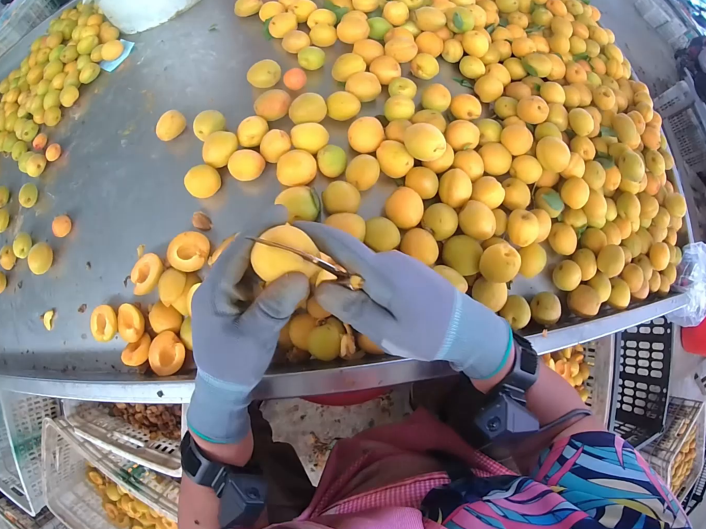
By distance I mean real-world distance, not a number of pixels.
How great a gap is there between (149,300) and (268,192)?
208 millimetres

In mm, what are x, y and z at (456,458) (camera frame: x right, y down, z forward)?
(134, 245, 338)

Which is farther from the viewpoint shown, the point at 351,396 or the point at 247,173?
the point at 351,396

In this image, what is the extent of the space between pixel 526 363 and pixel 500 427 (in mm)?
61

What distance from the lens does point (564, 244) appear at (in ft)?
1.25

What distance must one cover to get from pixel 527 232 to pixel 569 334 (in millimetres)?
146

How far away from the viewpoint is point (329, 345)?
0.32m

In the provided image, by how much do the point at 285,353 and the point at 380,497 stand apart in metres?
0.21

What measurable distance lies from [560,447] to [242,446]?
11.34 inches

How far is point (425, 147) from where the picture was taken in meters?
0.34

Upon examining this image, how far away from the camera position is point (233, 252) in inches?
8.16

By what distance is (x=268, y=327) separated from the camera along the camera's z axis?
205 millimetres

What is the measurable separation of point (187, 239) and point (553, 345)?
46.7 cm

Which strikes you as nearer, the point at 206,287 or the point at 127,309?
the point at 206,287

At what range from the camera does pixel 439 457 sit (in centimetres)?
34.7

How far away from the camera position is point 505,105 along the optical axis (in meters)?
0.40

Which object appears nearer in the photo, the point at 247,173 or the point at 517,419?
the point at 517,419

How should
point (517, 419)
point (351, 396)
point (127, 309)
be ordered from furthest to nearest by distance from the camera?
point (351, 396), point (127, 309), point (517, 419)

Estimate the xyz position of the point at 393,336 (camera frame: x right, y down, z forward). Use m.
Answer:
(0.027, 0.048, 0.208)

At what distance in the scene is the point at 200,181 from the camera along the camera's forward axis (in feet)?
1.15

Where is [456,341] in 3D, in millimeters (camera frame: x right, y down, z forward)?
(73, 53, 211)

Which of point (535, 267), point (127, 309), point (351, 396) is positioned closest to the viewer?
point (127, 309)

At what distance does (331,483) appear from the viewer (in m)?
0.36
